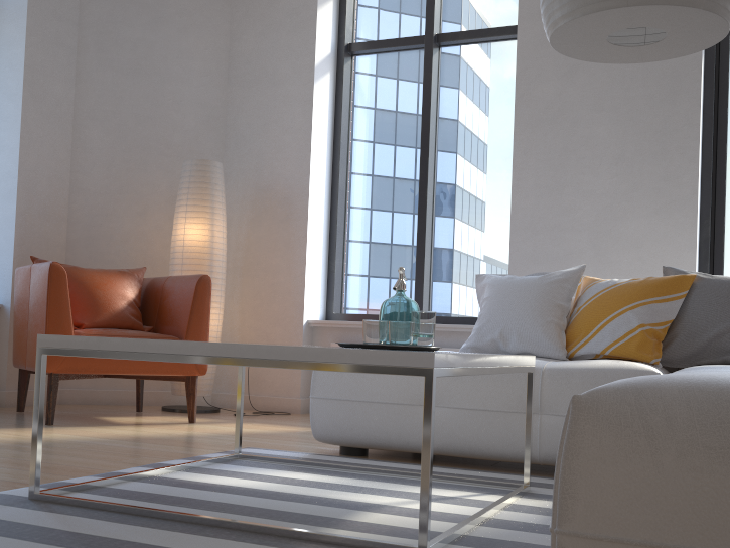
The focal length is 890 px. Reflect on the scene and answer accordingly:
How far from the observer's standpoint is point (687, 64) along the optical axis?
4.97 m

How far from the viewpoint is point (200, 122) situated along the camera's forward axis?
5957mm

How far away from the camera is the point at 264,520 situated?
2169 millimetres

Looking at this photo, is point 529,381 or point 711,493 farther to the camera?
point 529,381

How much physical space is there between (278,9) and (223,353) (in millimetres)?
4313

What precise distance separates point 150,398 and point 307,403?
1.02 m

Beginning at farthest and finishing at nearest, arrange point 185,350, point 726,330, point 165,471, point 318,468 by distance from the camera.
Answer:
point 726,330 > point 318,468 > point 165,471 > point 185,350

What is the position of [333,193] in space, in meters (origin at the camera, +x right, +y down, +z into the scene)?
(-0.21, -0.54, 6.05)

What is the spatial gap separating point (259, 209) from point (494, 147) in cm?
157

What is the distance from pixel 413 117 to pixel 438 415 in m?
3.07

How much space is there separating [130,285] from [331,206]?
65.8 inches

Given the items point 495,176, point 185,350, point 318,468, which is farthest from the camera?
point 495,176

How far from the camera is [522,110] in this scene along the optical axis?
208 inches

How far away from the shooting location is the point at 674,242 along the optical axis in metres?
4.90

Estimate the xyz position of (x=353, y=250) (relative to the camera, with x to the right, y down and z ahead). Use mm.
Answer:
(-77, -160, 6099)

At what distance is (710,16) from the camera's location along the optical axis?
8.90 feet

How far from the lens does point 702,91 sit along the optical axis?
508 centimetres

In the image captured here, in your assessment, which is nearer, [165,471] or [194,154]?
[165,471]

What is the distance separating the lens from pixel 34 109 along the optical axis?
531 centimetres

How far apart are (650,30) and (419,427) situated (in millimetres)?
1644

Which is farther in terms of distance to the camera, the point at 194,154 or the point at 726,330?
the point at 194,154

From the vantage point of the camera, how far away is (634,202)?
500 centimetres

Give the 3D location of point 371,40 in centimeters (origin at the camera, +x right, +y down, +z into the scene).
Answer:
(4, -159, 619)
